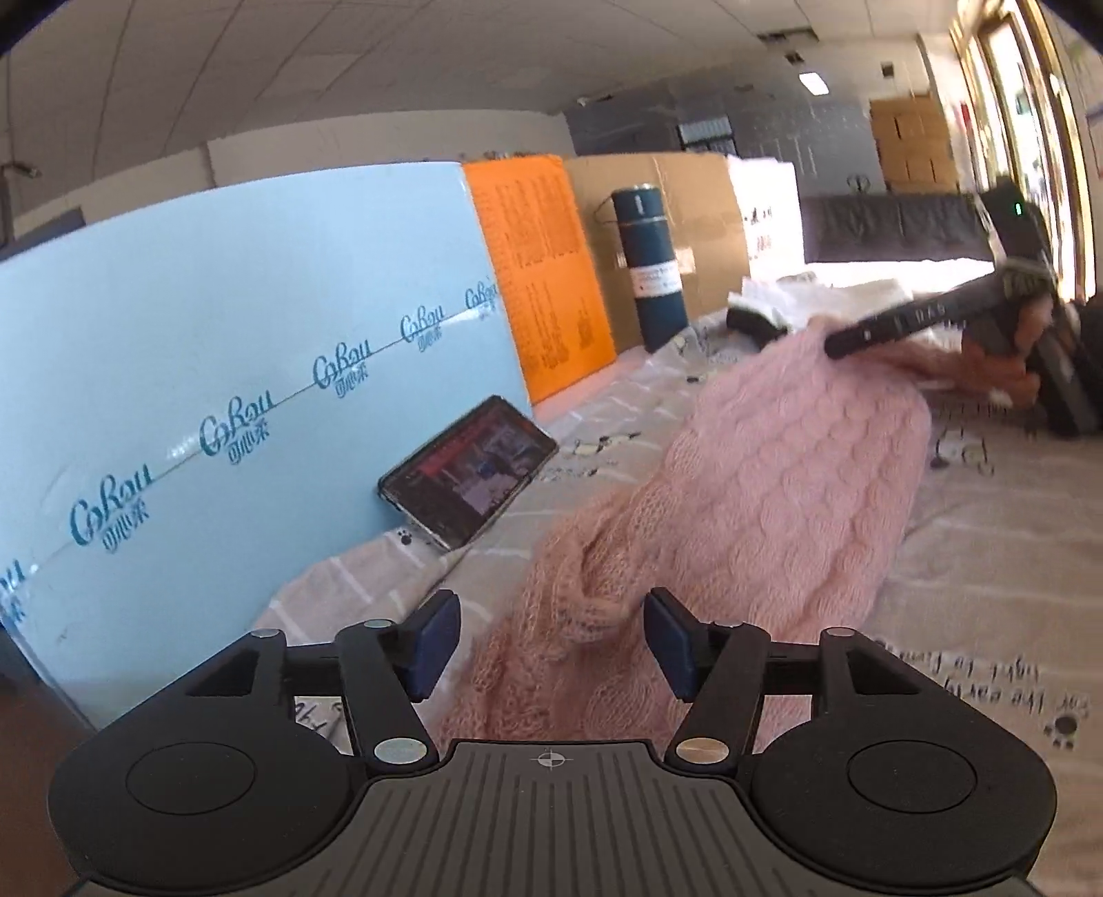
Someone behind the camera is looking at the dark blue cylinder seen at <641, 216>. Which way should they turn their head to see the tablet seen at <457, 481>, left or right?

left

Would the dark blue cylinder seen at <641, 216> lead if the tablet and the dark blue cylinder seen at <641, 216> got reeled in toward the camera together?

no

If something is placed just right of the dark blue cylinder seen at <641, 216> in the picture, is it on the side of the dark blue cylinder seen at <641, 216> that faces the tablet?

no

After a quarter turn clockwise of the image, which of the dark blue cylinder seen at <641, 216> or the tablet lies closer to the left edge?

the tablet

